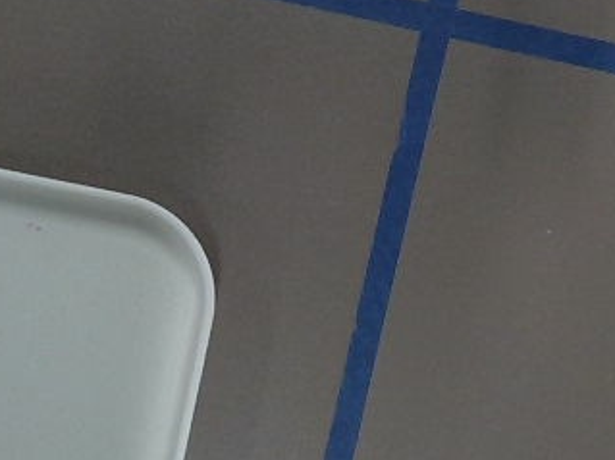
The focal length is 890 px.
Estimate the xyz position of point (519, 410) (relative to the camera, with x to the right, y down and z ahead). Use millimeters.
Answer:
(74, 63, 316)

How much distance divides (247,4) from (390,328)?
12.2 cm

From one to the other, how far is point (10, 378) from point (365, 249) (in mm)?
130

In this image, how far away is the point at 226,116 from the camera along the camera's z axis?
0.996ft

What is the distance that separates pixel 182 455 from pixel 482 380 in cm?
10.8

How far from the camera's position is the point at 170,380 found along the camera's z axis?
0.303 metres

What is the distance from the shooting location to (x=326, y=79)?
0.305m

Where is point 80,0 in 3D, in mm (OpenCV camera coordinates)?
(-77, -78, 298)

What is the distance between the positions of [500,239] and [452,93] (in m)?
0.053

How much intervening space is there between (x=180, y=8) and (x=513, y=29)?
114 millimetres

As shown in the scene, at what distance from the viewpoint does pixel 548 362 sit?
0.316 metres

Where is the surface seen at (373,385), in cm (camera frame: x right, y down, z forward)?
(2.3, 5.4, 31.2)

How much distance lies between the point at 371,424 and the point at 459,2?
14.9 cm

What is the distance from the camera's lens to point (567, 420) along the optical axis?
0.318 m

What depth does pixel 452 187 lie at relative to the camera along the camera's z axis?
0.310 meters

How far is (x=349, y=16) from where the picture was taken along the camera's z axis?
305 millimetres

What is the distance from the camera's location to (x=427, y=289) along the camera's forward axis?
0.312 metres

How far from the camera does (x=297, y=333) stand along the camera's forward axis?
1.014 ft
